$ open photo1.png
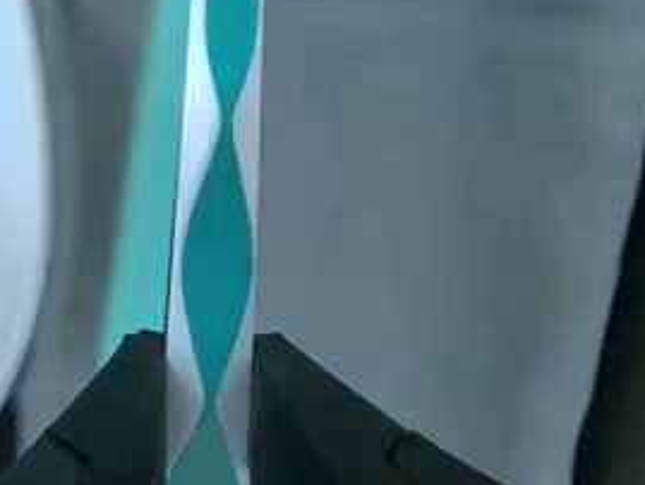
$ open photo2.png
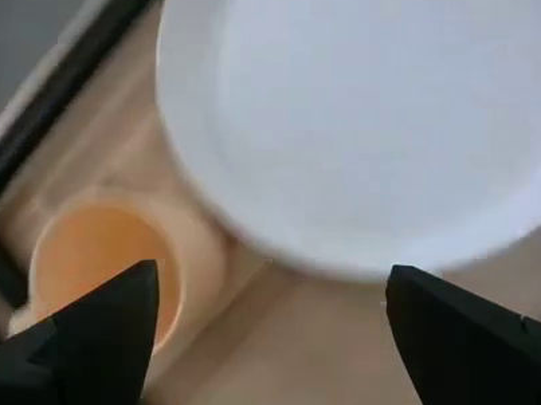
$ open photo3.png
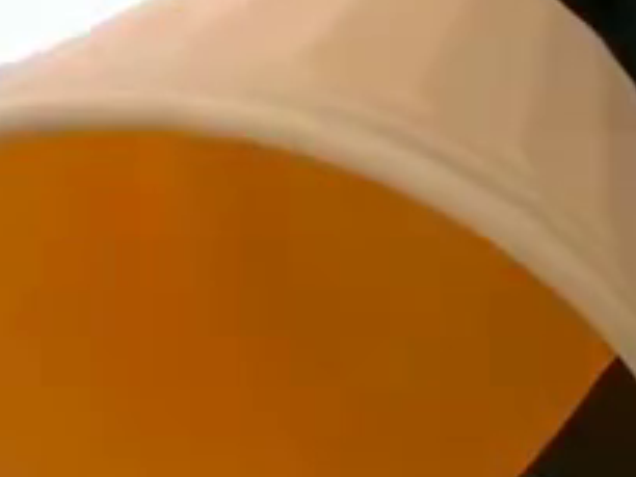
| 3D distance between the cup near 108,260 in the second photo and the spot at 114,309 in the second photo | 21.0 cm |
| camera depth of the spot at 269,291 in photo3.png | 16.6 cm |
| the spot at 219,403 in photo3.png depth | 15.7 cm |
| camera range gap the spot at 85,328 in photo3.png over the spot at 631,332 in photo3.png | 7.5 cm |
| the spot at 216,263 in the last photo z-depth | 16.3 cm |
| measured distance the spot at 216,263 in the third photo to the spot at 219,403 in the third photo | 2.1 cm |
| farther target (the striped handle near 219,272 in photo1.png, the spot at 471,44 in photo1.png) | the spot at 471,44 in photo1.png |
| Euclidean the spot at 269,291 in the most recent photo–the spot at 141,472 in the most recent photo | 3.5 cm |
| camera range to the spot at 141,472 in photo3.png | 14.4 cm |
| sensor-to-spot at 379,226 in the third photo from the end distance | 16.2 cm |
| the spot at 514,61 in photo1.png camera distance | 14.3 cm |
